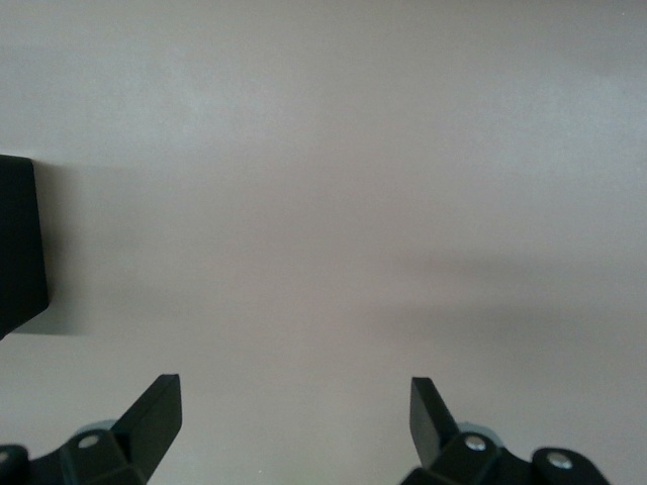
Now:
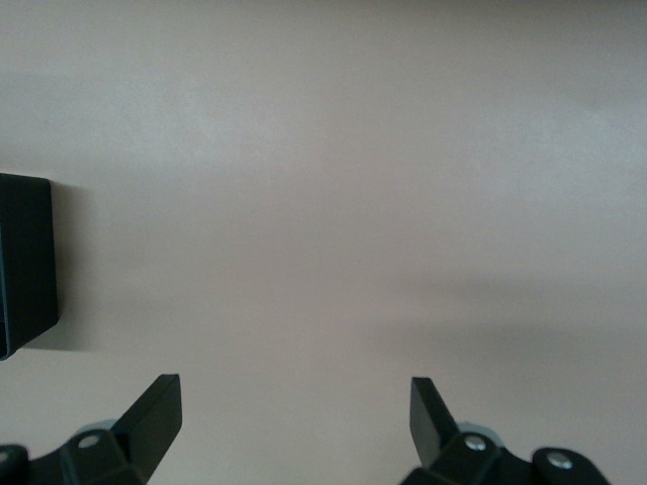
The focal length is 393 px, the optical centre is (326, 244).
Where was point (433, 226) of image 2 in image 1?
[433, 202]
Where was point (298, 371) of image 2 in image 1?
[295, 353]
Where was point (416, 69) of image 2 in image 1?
[414, 34]
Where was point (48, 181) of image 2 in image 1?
[30, 160]
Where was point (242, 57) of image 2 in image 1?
[229, 23]
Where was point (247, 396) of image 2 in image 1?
[243, 379]
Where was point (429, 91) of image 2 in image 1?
[428, 58]
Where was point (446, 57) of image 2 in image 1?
[447, 20]
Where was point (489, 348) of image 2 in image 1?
[491, 327]
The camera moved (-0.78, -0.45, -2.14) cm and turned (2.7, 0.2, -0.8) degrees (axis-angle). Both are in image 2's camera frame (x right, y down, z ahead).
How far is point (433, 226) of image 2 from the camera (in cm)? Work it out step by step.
Match in image 1: (433, 202)
Lens distortion: small
Corrected for the turn = (433, 202) rotated by (-2.7, -0.2, 0.8) degrees = (432, 222)
Shift in y = 222 − 226 = -4 px, too small to triangulate
Depth by eye ≈ 54.6 cm
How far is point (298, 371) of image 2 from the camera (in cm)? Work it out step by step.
Match in image 1: (295, 353)
Lens distortion: small
Corrected for the turn = (295, 353) rotated by (-2.7, -0.2, 0.8) degrees = (291, 373)
Shift in x = 291 − 298 = -7 px, too small to triangulate
Depth by eye ≈ 58.4 cm
